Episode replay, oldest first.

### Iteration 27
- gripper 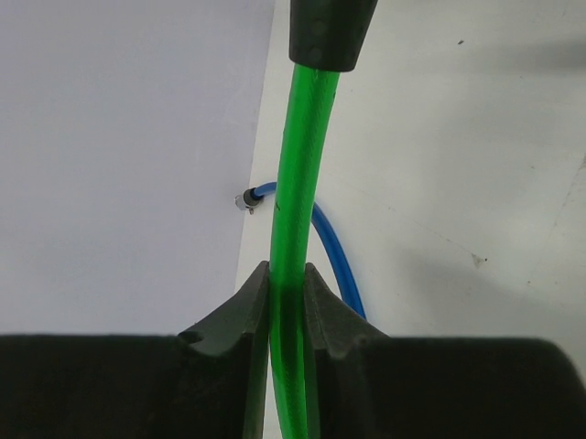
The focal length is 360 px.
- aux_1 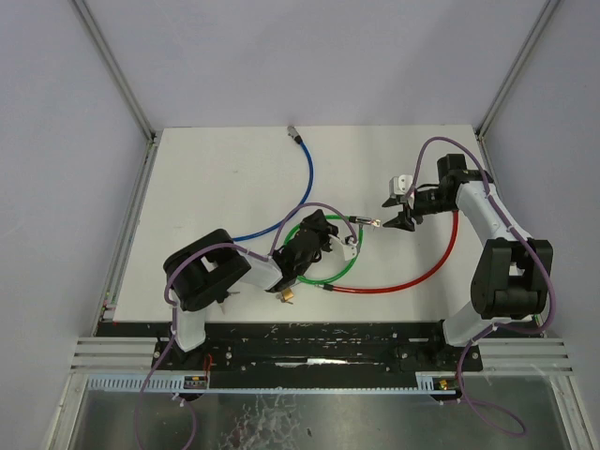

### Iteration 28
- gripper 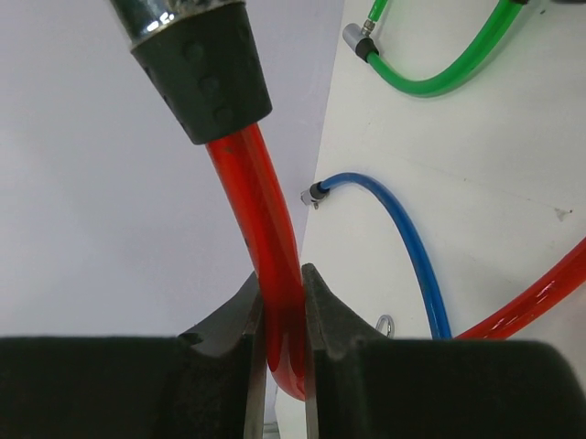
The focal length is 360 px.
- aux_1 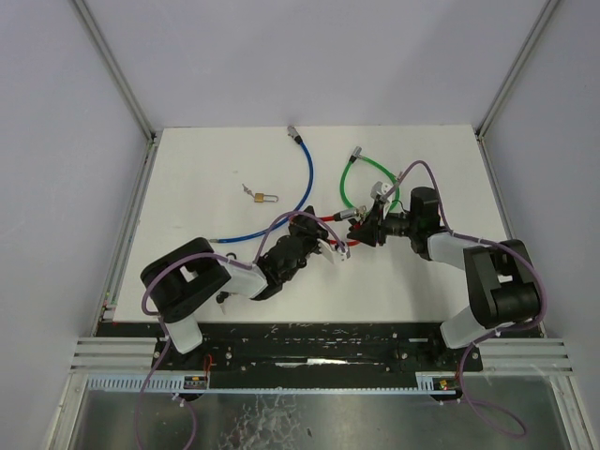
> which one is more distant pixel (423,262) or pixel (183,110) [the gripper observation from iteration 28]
Pixel (423,262)
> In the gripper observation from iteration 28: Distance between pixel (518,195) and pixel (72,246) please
58.4 centimetres
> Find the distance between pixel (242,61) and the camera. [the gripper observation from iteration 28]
6.7 centimetres
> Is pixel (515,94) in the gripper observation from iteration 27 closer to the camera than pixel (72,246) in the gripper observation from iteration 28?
Yes
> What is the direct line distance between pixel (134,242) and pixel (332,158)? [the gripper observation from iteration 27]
36.8 centimetres
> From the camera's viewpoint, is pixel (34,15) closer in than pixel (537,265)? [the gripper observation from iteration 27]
No
